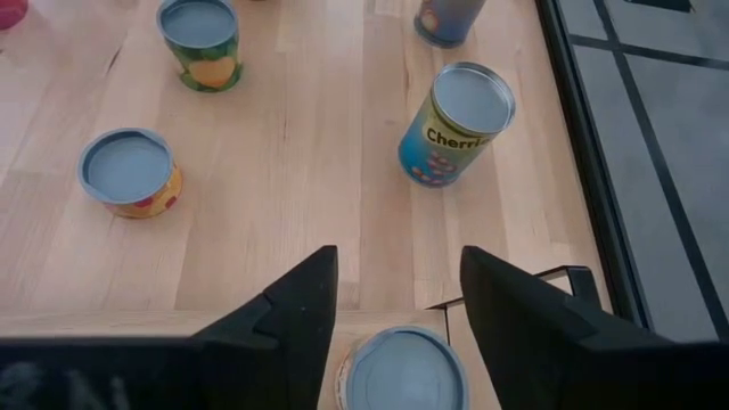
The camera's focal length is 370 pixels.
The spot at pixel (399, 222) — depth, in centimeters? 33.7
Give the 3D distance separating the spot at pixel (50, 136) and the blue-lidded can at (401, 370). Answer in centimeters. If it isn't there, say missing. 33.4
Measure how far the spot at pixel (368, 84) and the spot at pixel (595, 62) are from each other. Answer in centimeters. 189.2
